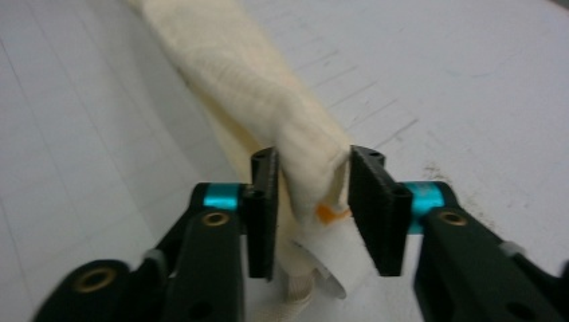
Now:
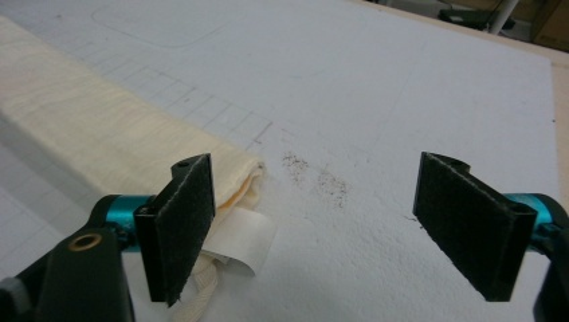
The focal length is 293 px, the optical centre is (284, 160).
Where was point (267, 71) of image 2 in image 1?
[420, 57]
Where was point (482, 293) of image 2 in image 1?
on the gripper
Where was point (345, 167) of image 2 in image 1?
[497, 203]
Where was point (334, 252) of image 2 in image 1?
hidden
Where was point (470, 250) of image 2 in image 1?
on the gripper
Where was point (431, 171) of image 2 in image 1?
on the gripper
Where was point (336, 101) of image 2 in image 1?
[496, 117]
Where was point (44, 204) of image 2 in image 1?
[172, 133]
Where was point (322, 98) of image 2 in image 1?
[480, 109]
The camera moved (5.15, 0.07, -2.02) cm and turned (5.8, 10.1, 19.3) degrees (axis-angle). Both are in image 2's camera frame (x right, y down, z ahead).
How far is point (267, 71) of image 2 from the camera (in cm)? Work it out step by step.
Same point in image 1: (420, 57)
Lens distortion: small
Without the rotation = (420, 57) rotated by (-5.8, -10.1, -19.3) degrees = (326, 66)
Parallax in x = 326 - 267 = 59 px
Pixels from centre = 326 - 284 = 42 px
Depth = (focal length × move right - pixels from centre × move ahead) / parallax = (293 × 5.15 - 42 × (-2.02)) / 59 = (1508.95 - (-84.84)) / 59 = 1593.79 / 59 = 27.0 cm
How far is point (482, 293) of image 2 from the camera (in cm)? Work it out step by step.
Same point in image 1: it moves with the camera, so can't triangulate
Depth ≈ 7.1 cm
